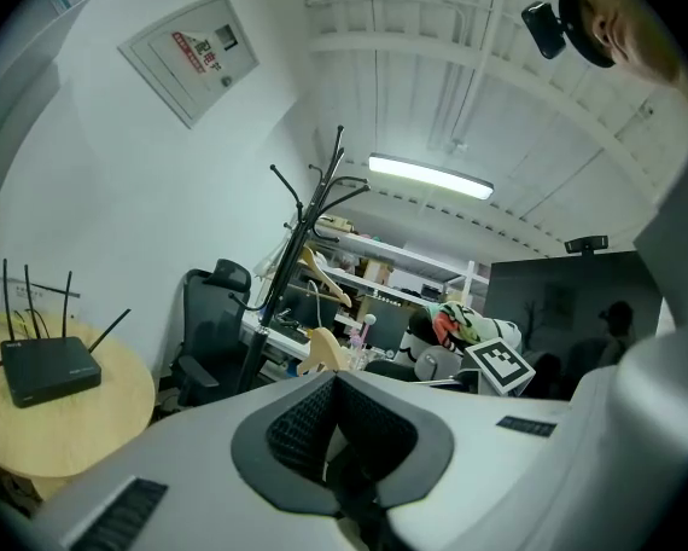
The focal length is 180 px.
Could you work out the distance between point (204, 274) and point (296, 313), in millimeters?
865
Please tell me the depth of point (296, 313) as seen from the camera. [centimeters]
157.8
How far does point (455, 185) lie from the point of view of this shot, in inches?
56.8
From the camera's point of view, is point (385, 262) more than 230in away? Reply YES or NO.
NO
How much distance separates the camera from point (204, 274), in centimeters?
86.9
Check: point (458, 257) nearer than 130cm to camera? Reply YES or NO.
NO
